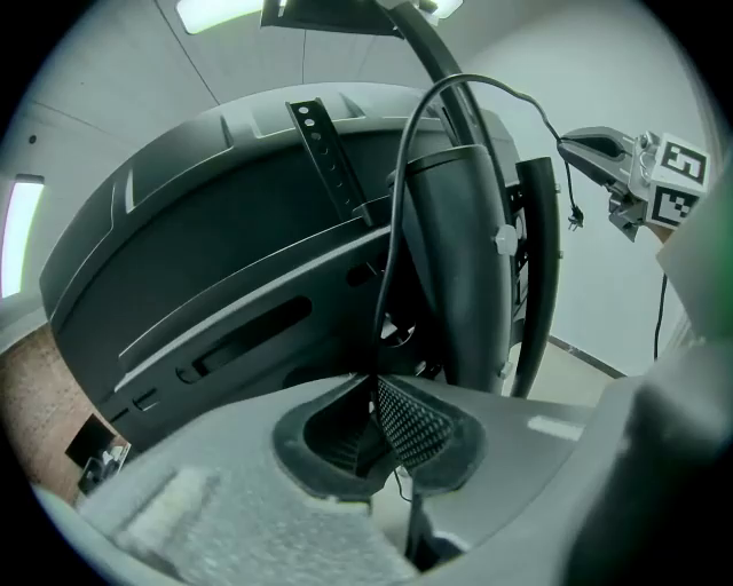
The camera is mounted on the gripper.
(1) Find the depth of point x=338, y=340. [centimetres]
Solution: 10.2
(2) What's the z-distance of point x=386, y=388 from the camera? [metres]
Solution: 0.092
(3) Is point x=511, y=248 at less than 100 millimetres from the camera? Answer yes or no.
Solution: Yes.
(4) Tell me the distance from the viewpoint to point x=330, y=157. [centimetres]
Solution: 12.5
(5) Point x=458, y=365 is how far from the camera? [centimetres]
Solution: 10.7
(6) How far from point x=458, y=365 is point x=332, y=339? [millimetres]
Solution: 87
